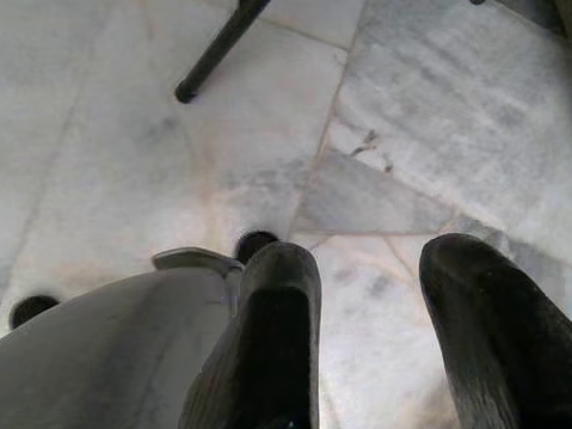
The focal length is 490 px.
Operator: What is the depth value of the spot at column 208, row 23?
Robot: 647 mm, roughly.
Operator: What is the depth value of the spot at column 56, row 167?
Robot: 641 mm, roughly.
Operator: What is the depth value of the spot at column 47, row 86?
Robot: 643 mm, roughly.
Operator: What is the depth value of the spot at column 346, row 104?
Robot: 668 mm, roughly.
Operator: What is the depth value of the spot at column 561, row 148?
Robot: 683 mm, roughly.
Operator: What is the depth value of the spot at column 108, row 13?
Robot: 645 mm, roughly.
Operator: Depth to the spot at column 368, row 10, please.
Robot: The camera is 677 mm from the spot at column 368, row 10.
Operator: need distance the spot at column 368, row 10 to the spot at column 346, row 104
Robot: Looks like 137 mm.
